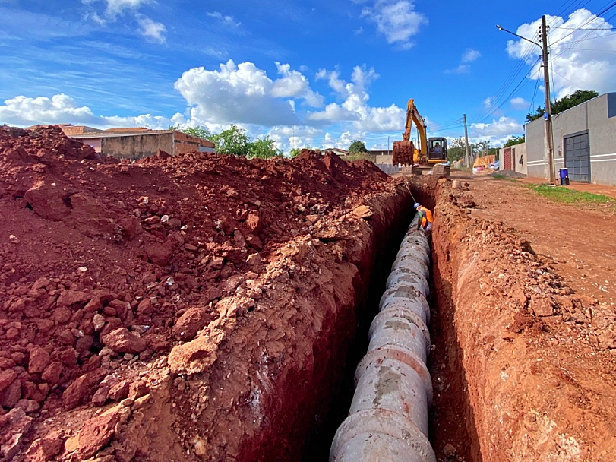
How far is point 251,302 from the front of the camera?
3.77 m

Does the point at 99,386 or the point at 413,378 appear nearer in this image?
the point at 99,386

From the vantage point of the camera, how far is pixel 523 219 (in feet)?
31.5

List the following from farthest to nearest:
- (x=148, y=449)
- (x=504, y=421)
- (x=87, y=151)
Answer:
(x=87, y=151) → (x=504, y=421) → (x=148, y=449)

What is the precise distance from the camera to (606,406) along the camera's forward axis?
2.35 meters

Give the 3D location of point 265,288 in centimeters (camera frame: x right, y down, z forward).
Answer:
(-42, 59, 411)

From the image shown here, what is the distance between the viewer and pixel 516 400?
2892mm

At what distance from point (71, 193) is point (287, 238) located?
2.69 meters

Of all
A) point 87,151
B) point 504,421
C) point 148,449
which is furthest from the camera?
point 87,151

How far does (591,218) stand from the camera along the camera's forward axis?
9.59 m

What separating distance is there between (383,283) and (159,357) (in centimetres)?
694

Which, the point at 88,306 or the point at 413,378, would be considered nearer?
the point at 88,306

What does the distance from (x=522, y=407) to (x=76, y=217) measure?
14.7ft

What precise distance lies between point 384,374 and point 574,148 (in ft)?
86.0

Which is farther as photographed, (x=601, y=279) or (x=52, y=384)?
(x=601, y=279)

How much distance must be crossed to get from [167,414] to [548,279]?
4129 millimetres

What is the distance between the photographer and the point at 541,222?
9266 mm

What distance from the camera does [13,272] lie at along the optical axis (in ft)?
11.3

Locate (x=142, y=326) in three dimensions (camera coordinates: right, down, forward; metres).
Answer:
(-1.35, 0.79, 3.43)

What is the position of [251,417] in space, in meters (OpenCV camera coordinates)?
(-0.42, 1.43, 3.09)

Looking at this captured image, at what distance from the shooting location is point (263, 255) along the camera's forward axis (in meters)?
5.14

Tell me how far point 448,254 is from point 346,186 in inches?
173

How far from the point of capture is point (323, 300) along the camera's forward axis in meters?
4.75
